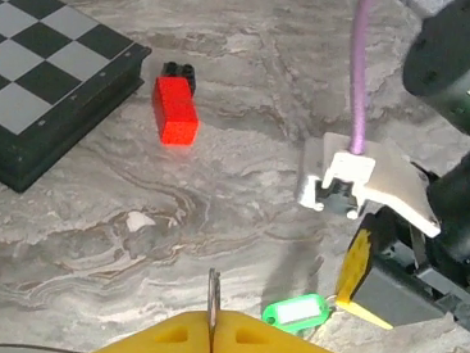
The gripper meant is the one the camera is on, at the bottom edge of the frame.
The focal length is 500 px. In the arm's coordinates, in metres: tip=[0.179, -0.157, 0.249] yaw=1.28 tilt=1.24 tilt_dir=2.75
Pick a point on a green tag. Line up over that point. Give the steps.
Green tag: pixel (293, 315)
Where the gripper would land: below the picture
Gap right in the picture ≈ 0.122 m
Gap up in the picture ≈ 0.126 m
Picture right, in the arm's axes = (cos(yaw), sin(yaw)) = (cos(1.28), sin(1.28)) = (0.287, 0.958)
Picture up, in the arm's axes = (-sin(yaw), cos(yaw)) = (-0.958, 0.287)
Move = gap right * picture right + gap up * picture up = 0.122 * (0.287, 0.958) + 0.126 * (-0.958, 0.287) = (-0.086, 0.153) m
Goal = tip + move = (0.179, -0.157) + (-0.086, 0.153) = (0.093, -0.004) m
Length of the move = sqrt((-0.086)^2 + 0.153^2) = 0.176 m
Already lined up (within 0.02 m)? 0.176 >= 0.02, so no
